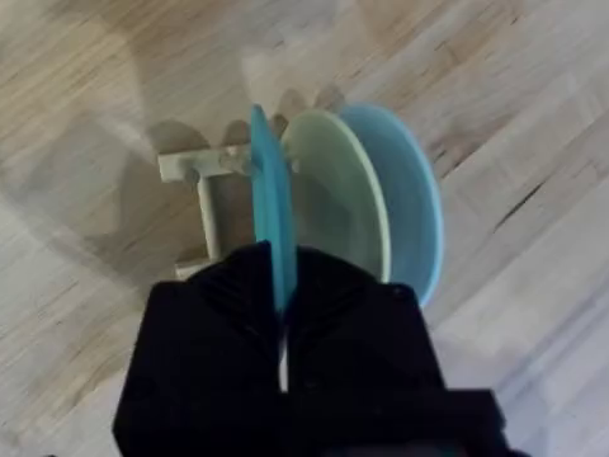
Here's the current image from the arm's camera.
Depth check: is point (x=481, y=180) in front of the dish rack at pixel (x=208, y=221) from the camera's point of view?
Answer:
no
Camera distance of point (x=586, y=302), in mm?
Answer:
400 mm
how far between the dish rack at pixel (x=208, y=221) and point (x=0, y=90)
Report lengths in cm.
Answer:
13.3 cm
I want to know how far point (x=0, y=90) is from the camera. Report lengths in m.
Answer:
0.239 m
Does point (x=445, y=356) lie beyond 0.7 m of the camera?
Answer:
no
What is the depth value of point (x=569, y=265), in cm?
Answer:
38.6 cm
